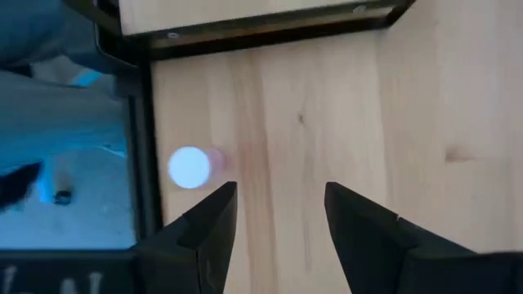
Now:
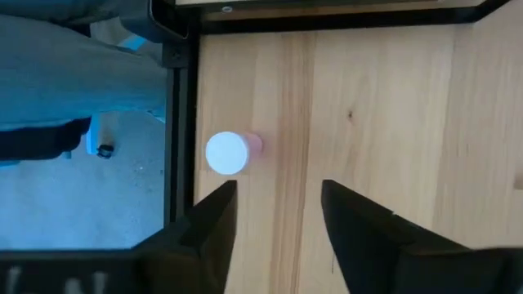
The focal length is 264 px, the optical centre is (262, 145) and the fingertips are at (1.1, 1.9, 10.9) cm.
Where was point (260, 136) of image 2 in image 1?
[221, 150]
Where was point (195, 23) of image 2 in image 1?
[143, 51]
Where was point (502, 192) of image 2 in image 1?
[439, 167]
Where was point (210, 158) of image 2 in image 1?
[174, 172]
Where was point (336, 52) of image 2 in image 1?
[280, 65]
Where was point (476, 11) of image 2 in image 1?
[387, 20]
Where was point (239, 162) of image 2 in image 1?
[202, 174]
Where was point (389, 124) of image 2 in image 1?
[336, 123]
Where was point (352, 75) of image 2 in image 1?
[298, 84]
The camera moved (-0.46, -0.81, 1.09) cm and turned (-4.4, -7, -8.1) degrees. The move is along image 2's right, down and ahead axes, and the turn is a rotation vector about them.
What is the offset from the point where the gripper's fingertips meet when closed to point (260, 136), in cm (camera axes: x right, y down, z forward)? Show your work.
Match in image 1: (221, 150)
Lens distortion: small, but the parallax is too slight for a reliable depth
Depth by eye ≈ 21.5 cm
Right of the camera = (x - centre x) * depth / focal length = (260 - 262) * 21.5 / 264 = -0.2 cm
Down from the camera = (y - centre y) * depth / focal length = (136 - 145) * 21.5 / 264 = -0.7 cm
From the fingertips = (right, down, depth) - fingertips = (-0.2, -0.7, 21.5) - (1.1, 1.9, 10.9) = (-1.3, -2.6, 10.6) cm
Would the fingertips close on that exact spot? no
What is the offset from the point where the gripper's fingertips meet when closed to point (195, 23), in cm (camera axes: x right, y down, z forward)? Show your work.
Match in image 1: (143, 51)
Lens distortion: small
Without the rotation = (143, 51) rotated by (4.4, 7, 8.1) degrees = (192, 19)
Shift in y = 19 - 23 = -4 px, too small to triangulate
Depth by eye ≈ 19.4 cm
Right of the camera ≈ -5.0 cm
Down from the camera ≈ -9.1 cm
From the fingertips = (right, down, depth) - fingertips = (-5.0, -9.1, 19.4) - (1.1, 1.9, 10.9) = (-6.1, -11.0, 8.5) cm
Would the fingertips close on that exact spot? no
